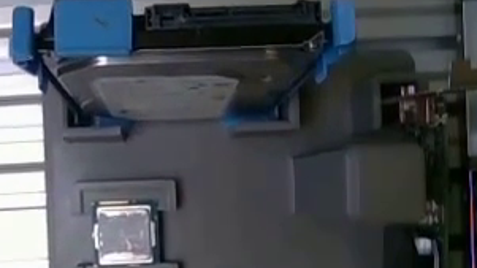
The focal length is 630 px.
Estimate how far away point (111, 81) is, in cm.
24.8
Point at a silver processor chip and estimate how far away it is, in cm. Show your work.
Location: (124, 227)
Opposite edges: (125, 203), (125, 264)
Size in pixels = 264 - 203 = 61 px
Physical size ≈ 3.4 cm
Distance from the camera = focal length × physical size / size in pixels = 630 × 3.4 / 61 = 35.1 cm
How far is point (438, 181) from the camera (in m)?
0.290
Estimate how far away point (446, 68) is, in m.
0.370
